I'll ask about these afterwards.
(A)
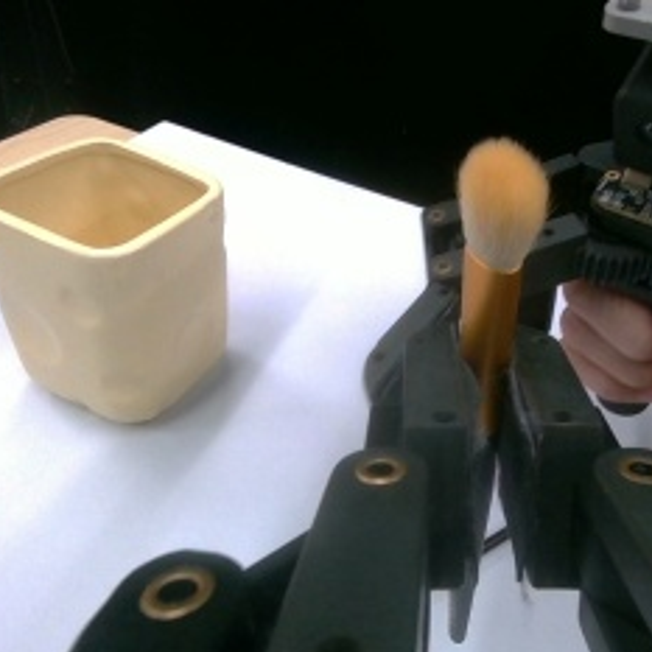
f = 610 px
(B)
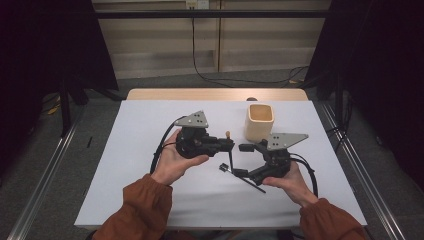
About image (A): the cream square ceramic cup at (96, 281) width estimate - 4 inches
